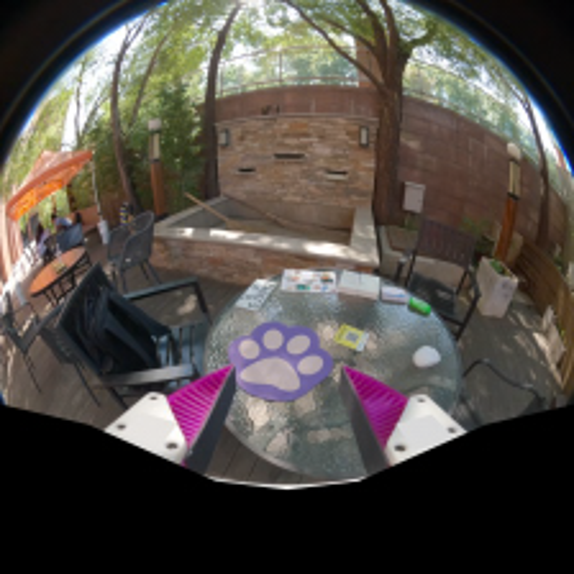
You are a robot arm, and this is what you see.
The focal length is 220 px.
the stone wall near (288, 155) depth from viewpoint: 2999 millimetres
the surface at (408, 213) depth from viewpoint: 3036 millimetres
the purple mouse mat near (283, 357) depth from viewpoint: 564 millimetres
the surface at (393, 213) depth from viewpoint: 3066 millimetres
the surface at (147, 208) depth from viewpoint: 3673 millimetres
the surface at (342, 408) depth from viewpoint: 437 millimetres
